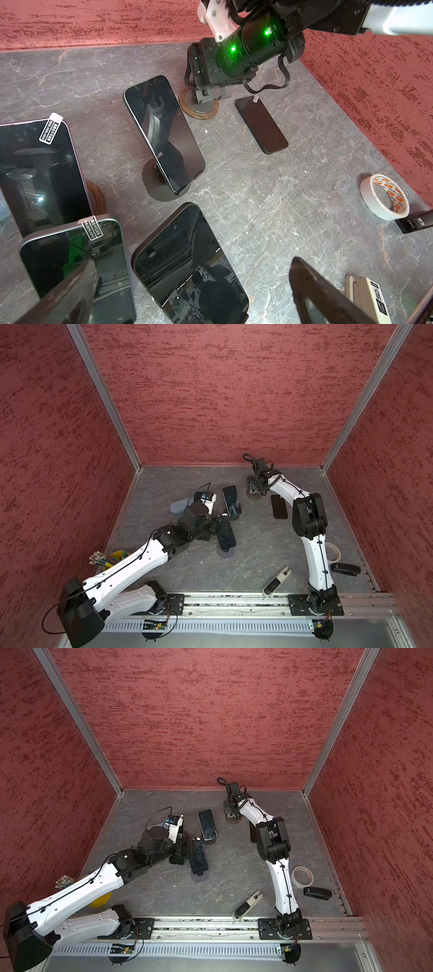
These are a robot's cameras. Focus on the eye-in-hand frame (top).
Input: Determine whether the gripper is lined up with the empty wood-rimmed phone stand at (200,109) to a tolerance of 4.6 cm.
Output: yes
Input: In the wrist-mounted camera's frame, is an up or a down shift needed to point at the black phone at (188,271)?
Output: Down.
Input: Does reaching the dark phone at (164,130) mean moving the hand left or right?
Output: Left, as far as I can tell.
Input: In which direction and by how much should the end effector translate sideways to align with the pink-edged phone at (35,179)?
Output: About 16.2 cm to the left, I think.
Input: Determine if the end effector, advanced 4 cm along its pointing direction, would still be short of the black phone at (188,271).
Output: yes
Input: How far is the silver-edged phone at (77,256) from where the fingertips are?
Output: My estimate: 11.8 cm.
